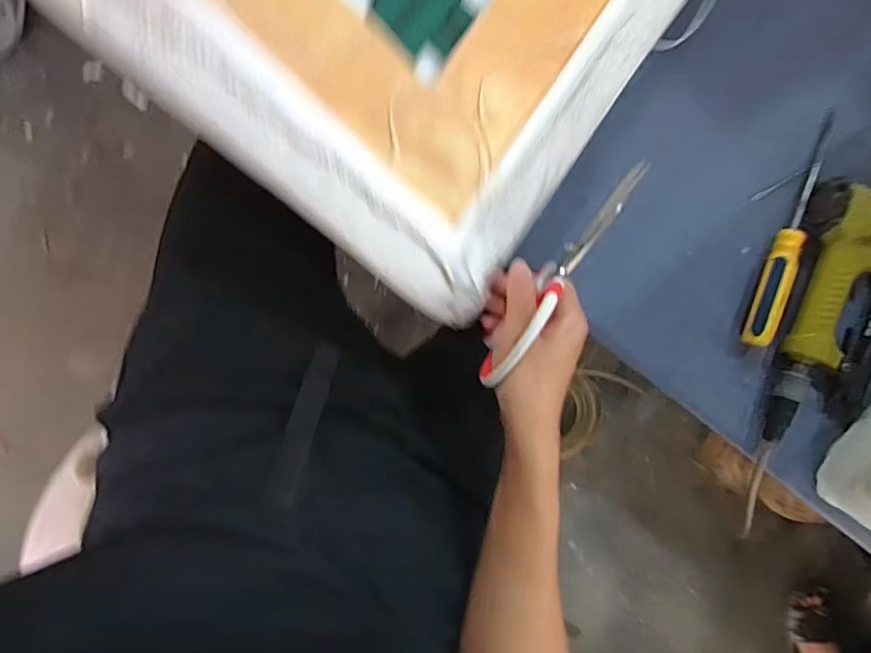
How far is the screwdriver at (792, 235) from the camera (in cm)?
52.1
